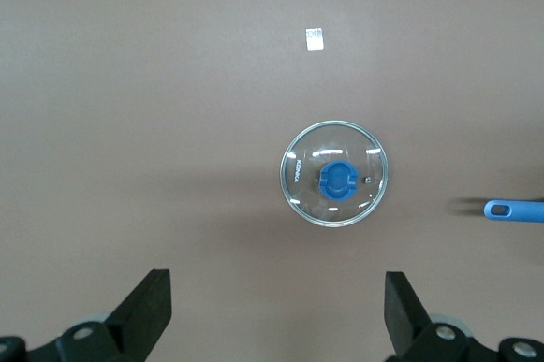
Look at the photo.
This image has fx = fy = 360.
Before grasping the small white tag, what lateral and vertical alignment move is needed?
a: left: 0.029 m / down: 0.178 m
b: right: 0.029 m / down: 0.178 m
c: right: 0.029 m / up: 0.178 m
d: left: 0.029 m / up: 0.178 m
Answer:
c: right: 0.029 m / up: 0.178 m
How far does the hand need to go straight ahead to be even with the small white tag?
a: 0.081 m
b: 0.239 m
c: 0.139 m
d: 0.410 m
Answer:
d: 0.410 m
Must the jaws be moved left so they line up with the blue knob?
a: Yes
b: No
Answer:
b: No
